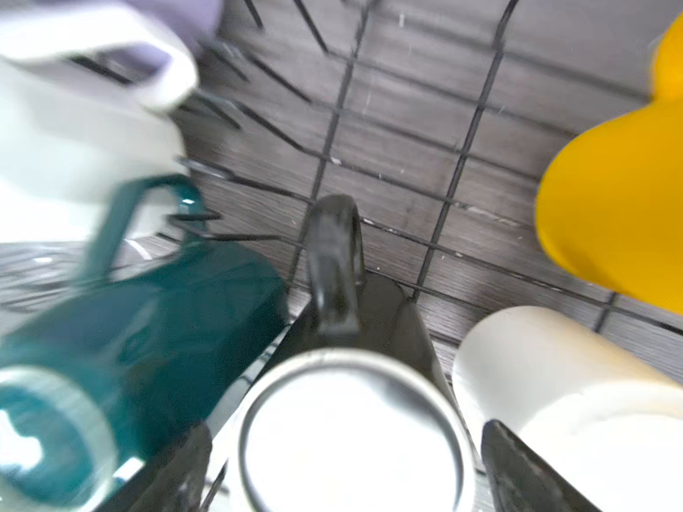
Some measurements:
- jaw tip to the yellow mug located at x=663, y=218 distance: 4.6 inches
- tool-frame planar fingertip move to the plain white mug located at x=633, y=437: right: 3.6 inches and down: 0.1 inches
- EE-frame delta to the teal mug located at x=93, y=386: left: 2.8 inches, up: 0.9 inches and back: 0.1 inches
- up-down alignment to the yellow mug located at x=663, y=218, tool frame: up: 2.3 inches
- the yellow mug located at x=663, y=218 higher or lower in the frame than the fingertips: higher
